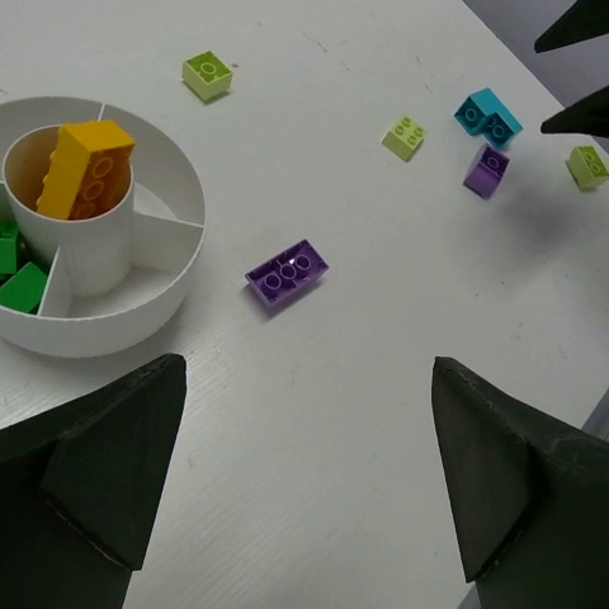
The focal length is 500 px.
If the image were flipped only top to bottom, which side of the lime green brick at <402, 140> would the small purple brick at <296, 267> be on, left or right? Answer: left
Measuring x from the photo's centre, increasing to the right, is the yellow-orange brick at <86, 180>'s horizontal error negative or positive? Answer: negative
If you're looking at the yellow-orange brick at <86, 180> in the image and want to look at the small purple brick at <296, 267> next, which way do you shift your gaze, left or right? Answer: right
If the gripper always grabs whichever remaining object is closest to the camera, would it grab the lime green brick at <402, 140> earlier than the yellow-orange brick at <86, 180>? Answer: no
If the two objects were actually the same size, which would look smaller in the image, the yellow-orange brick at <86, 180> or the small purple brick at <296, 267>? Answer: the small purple brick
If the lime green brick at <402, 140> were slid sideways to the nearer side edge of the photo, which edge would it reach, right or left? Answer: right
